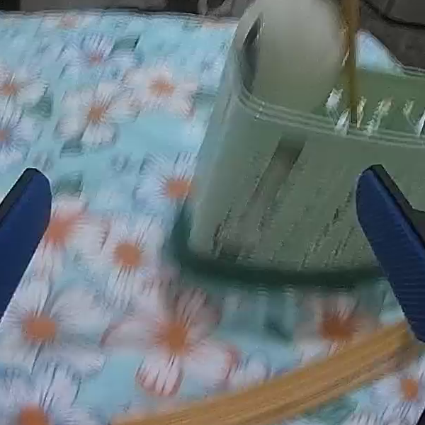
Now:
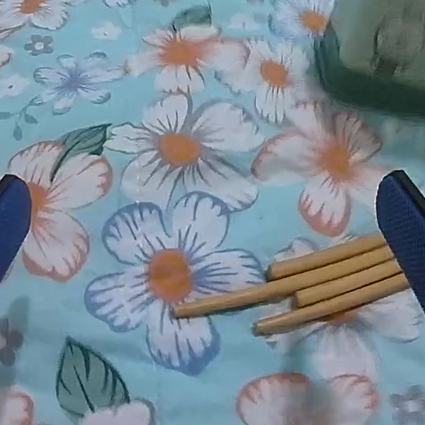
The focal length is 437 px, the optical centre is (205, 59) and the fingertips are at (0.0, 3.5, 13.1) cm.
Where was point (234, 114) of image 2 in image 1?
[87, 299]
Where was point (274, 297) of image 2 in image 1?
out of view
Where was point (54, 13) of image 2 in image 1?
out of view
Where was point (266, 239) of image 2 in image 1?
[109, 400]
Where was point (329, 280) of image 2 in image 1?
out of view
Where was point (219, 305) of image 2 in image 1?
out of view
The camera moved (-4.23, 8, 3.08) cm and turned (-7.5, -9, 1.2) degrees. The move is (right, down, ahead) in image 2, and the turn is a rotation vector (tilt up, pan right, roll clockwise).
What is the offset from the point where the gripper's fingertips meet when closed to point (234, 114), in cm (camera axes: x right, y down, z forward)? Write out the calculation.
Same point in image 1: (87, 299)
Lens distortion: too large to triangulate
Estimated depth ~ 20.8 cm
Right of the camera = (x - centre x) * depth / focal length = (234 - 205) * 20.8 / 437 = 1.4 cm
Down from the camera = (y - centre y) * depth / focal length = (114 - 59) * 20.8 / 437 = 2.6 cm
From the fingertips = (right, down, depth) - fingertips = (1.4, 2.6, 20.8) - (0.0, 3.5, 13.1) = (1.4, -0.9, 7.7) cm
Would closing now pinch that exact spot? no
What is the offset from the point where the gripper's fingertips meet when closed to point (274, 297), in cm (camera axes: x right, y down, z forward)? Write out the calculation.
Same point in image 1: out of view, so can't triangulate
Estimated depth ~ 14.6 cm
Right of the camera ~ 2.6 cm
Down from the camera ~ 9.0 cm
From the fingertips = (right, down, depth) - fingertips = (2.6, 9.0, 14.6) - (0.0, 3.5, 13.1) = (2.6, 5.5, 1.5) cm
Would closing now pinch that exact spot? no
